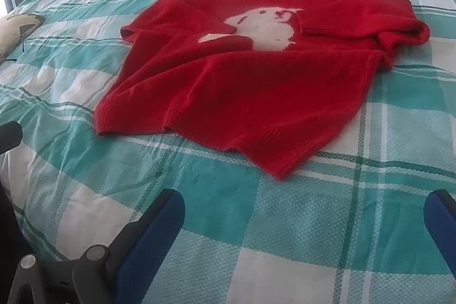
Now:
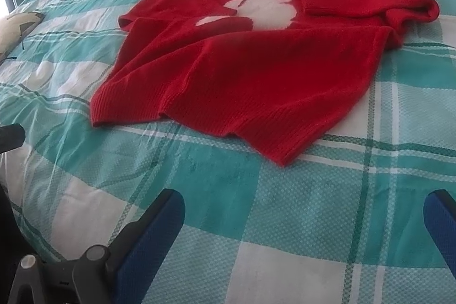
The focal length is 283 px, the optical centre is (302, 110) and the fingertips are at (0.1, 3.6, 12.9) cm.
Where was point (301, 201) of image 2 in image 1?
[296, 212]
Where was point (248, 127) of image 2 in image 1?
[248, 143]
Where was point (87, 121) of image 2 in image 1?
[92, 130]
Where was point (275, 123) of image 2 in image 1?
[273, 140]
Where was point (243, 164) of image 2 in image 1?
[243, 176]
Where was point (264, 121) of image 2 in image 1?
[263, 138]
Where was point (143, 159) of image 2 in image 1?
[148, 169]
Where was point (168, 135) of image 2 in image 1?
[172, 148]
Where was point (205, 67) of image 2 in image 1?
[207, 84]
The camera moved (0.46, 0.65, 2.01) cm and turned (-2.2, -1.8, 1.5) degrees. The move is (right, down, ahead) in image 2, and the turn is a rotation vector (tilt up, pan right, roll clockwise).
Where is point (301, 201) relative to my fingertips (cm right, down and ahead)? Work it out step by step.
In image 1: (296, 212)
Lens distortion: small
Without the rotation = (296, 212) rotated by (2.2, 1.8, -1.5) degrees = (307, 200)
Shift in x = 307 - 301 = 6 px, too small to triangulate
Depth by eye ≈ 19.3 cm
Right of the camera ≈ -0.1 cm
Down from the camera ≈ 6.4 cm
From the fingertips = (right, down, depth) - fingertips = (-0.1, 6.4, 19.3) - (0.1, 3.6, 12.9) = (-0.2, 2.8, 6.4) cm
Is that point where the fingertips would close? no
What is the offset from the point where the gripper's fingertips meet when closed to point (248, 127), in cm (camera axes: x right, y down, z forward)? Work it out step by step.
In image 1: (248, 143)
Lens distortion: small
Without the rotation = (248, 143) rotated by (2.2, 1.8, -1.5) degrees = (258, 133)
Shift in x = 258 - 248 = 10 px
Pixels from centre = 258 - 302 = -44 px
Depth = (focal length * move right - pixels from centre * move ahead) / shift = (283 * 0.46 - (-44) * 2.01) / 10 = (130.18 - (-88.44)) / 10 = 218.62 / 10 = 21.9 cm
Right of the camera = (x - centre x) * depth / focal length = (248 - 302) * 21.9 / 283 = -4.2 cm
Down from the camera = (y - centre y) * depth / focal length = (127 - 110) * 21.9 / 283 = 1.3 cm
From the fingertips = (right, down, depth) - fingertips = (-4.2, 1.3, 21.9) - (0.1, 3.6, 12.9) = (-4.3, -2.3, 9.0) cm
Is that point where the fingertips would close? no
